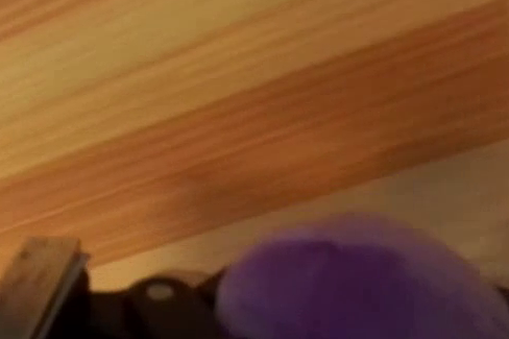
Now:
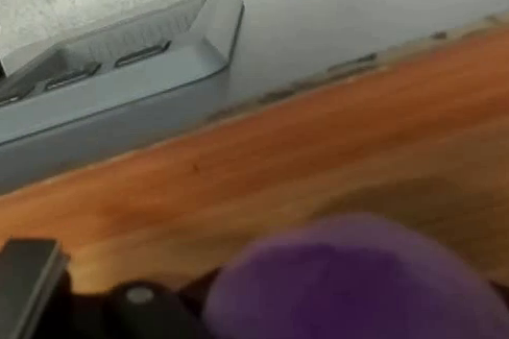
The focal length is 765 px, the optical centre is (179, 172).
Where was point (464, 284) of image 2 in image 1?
on the gripper
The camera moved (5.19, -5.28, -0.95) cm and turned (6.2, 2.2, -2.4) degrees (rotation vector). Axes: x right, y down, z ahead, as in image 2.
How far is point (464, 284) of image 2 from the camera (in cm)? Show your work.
In image 1: it moves with the camera, so can't triangulate
Estimated depth ≈ 12.2 cm
